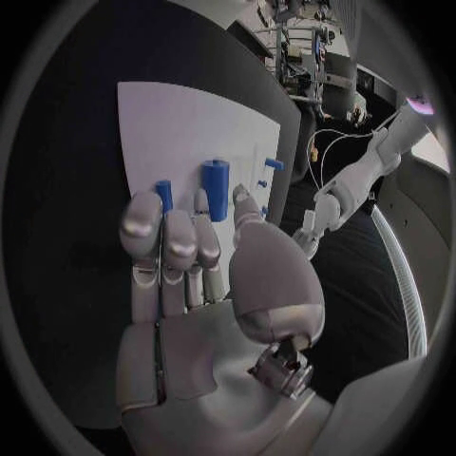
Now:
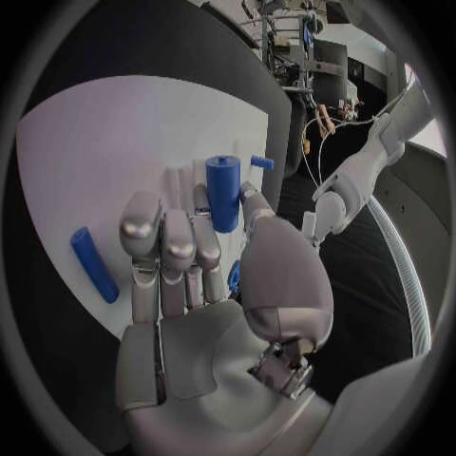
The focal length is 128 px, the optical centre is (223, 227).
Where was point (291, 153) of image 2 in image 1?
[298, 160]
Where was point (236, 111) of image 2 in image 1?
[256, 123]
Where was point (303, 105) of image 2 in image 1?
[312, 115]
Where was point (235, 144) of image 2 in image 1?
[255, 148]
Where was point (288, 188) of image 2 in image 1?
[294, 194]
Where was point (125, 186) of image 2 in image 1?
[189, 162]
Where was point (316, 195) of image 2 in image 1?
[317, 196]
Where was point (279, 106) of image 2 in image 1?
[288, 116]
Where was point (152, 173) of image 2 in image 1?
[205, 157]
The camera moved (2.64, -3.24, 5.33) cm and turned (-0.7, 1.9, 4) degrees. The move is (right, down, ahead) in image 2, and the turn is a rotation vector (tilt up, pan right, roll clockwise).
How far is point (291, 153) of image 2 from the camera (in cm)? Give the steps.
Same point in image 1: (298, 160)
Lens distortion: too large to triangulate
Depth by eye ≈ 109.4 cm
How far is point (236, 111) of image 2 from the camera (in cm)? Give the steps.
Same point in image 1: (256, 123)
Lens distortion: too large to triangulate
Depth by eye ≈ 15.0 cm
